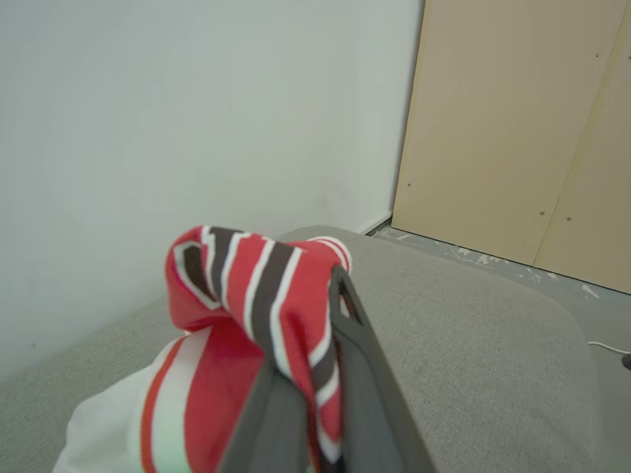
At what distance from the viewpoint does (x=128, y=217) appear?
46.8cm

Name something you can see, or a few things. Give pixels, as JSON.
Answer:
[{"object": "striped cloth", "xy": [263, 289]}, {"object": "tan board", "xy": [584, 144]}]

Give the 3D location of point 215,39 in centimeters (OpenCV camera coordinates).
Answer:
(-15.6, -30.8, 48.9)

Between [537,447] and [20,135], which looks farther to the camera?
[20,135]

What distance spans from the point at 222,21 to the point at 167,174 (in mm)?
255

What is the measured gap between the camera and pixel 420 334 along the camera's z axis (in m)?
0.37

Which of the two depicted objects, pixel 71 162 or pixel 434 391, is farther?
pixel 71 162

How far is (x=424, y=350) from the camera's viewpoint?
0.34 metres

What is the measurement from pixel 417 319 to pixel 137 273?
420 mm

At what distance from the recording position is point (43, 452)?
0.762 feet

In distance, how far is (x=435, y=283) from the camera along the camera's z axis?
18.84 inches

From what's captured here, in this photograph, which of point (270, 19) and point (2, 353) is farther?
point (270, 19)

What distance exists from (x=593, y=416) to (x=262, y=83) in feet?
2.11

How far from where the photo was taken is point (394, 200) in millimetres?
1216

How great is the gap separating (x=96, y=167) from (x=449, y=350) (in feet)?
1.60

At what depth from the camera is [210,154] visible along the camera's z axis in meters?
0.54

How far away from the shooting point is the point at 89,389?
291mm

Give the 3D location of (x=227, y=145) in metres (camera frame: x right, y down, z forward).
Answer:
(-0.156, -0.162, 0.566)
